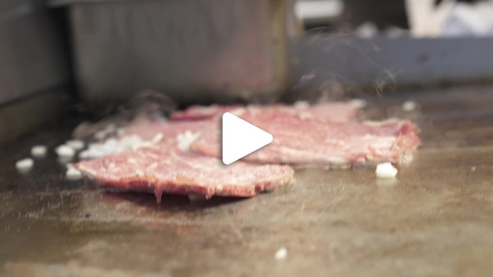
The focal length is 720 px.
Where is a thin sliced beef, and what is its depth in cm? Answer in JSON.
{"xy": [321, 141], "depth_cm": 59.7}
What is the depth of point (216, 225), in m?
0.470
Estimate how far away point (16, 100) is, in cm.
72.6
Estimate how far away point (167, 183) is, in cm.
50.6
